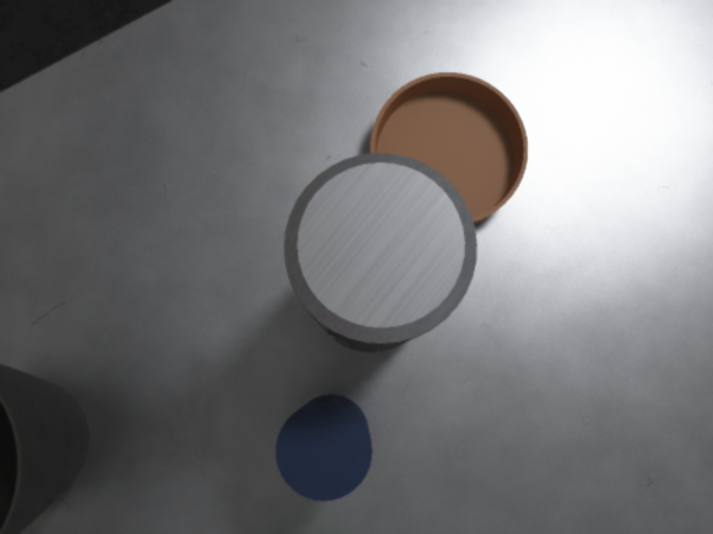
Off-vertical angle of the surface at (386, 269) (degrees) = 90
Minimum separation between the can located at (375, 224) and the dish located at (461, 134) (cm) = 1.0
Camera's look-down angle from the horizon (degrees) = 82
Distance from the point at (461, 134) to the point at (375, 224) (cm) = 15.5
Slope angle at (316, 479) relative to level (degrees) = 0
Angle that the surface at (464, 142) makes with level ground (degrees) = 0
